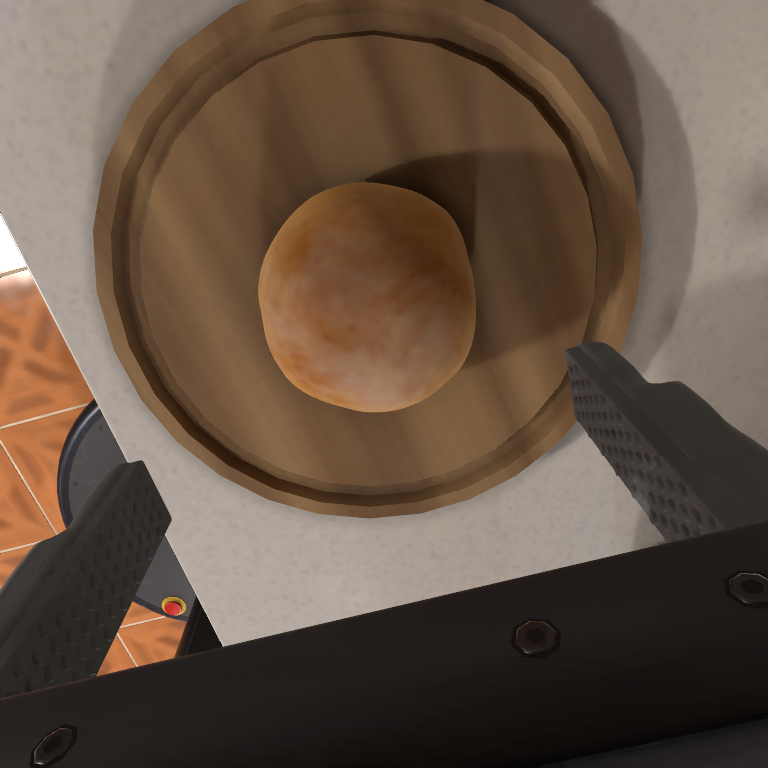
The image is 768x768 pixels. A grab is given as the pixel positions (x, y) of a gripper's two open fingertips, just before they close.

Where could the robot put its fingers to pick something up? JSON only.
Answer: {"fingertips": [[252, 298], [487, 291]]}

